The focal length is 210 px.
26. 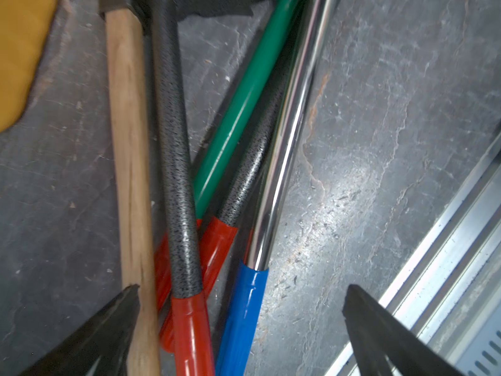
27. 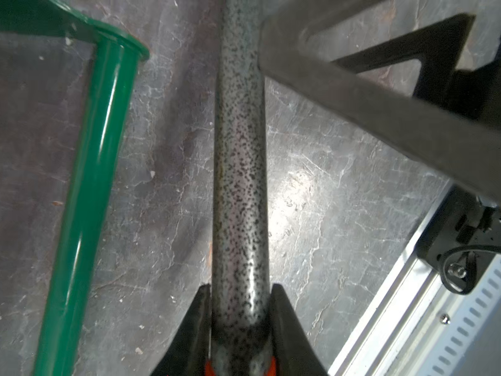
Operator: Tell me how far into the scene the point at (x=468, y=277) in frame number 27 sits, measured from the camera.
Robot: approx. 19.7 cm
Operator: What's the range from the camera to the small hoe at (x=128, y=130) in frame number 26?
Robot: approx. 16.0 cm
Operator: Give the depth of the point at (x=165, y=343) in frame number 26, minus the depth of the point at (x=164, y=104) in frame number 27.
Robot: 2.4 cm
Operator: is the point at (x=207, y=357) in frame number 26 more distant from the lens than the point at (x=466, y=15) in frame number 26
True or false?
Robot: false
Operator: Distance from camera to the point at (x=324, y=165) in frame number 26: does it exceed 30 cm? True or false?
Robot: false
